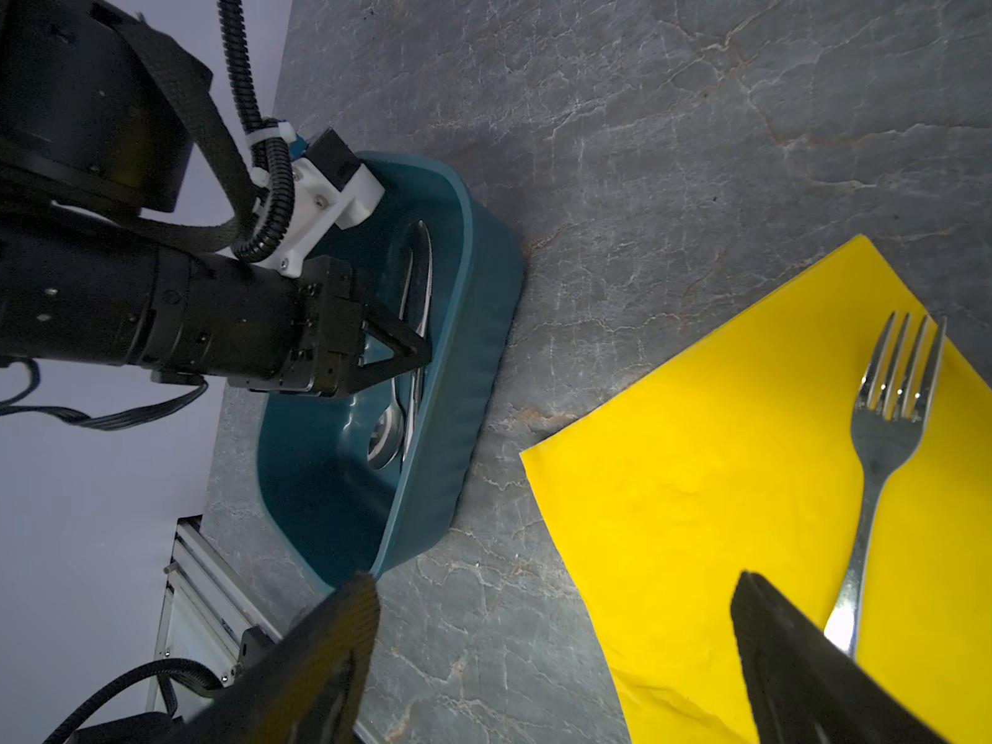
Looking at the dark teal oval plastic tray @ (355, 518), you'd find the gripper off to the right in this shot.
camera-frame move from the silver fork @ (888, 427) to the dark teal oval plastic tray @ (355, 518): 28.1 centimeters to the left, 8.6 centimeters down and 14.6 centimeters forward
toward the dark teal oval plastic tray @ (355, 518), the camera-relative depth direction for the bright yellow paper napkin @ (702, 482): farther
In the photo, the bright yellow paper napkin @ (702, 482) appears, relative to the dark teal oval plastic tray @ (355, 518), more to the right.
